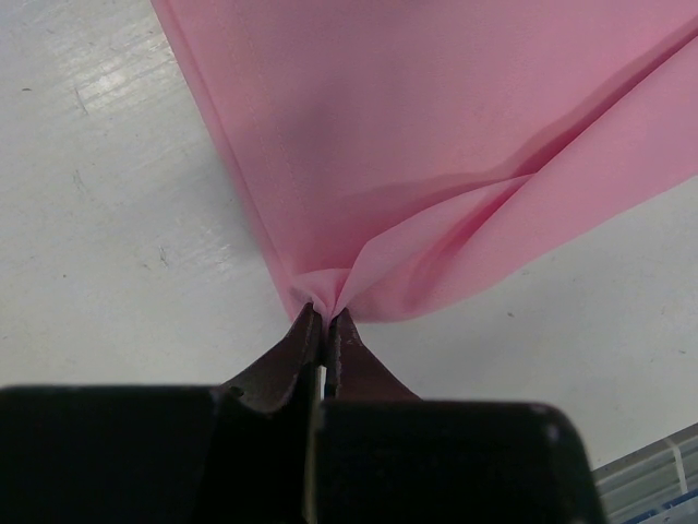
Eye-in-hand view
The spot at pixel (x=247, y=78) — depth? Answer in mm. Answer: 145 mm
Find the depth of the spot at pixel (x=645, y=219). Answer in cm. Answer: 20.2 cm
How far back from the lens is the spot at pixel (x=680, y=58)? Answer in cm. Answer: 16.5 cm
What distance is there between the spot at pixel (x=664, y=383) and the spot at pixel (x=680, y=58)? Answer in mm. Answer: 194 mm
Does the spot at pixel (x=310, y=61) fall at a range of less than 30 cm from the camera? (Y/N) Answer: Y
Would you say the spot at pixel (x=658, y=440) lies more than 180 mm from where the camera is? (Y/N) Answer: Y
